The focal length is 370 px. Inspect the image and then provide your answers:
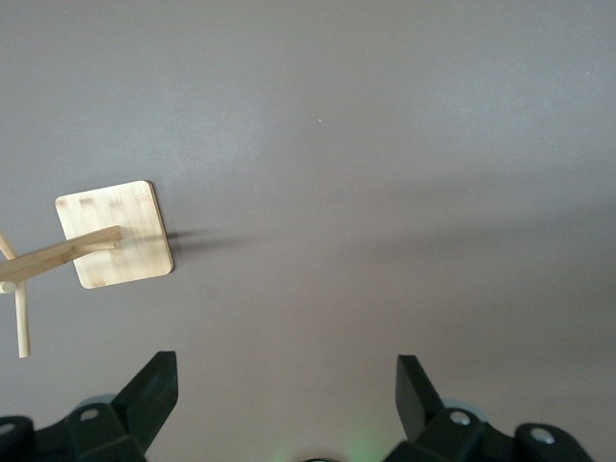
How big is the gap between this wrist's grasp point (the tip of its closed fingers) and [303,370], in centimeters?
54.0

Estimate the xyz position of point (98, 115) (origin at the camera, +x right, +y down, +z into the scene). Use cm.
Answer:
(-33.7, -18.9, 58.7)

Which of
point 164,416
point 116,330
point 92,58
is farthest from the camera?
point 116,330

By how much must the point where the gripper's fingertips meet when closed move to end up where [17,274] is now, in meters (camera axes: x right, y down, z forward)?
(-0.293, -0.021, 0.218)

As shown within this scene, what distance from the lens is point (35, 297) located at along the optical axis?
645mm

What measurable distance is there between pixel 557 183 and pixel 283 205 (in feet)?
1.487

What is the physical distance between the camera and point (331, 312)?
65.1 centimetres

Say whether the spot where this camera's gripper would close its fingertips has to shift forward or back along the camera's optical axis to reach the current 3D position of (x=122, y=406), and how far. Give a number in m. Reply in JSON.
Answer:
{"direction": "back", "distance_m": 0.048}

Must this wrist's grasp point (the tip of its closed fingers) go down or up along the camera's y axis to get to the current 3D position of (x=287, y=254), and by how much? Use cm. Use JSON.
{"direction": "up", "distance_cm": 2.9}

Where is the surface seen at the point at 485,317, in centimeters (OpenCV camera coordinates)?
(30.8, 14.5, 65.4)

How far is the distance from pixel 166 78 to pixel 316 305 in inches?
17.34

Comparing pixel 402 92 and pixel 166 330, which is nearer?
pixel 402 92

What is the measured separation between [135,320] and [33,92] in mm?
402

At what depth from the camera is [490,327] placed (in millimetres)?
658

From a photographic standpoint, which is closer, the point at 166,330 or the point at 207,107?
the point at 207,107

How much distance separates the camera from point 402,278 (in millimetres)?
640

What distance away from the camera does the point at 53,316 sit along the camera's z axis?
65.2 cm

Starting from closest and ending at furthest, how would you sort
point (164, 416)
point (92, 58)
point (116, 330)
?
point (164, 416) < point (92, 58) < point (116, 330)

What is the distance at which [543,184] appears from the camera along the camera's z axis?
60.9 cm

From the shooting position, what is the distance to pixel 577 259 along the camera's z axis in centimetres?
63.4

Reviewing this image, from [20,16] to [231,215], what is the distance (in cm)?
42.8

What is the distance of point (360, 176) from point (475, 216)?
0.205 m

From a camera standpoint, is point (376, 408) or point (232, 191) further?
point (376, 408)

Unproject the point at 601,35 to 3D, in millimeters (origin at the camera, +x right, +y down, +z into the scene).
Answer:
(442, -305, 566)

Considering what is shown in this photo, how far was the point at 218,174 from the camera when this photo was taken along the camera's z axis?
605mm

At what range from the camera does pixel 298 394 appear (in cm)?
68.2

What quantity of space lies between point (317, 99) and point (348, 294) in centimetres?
32.5
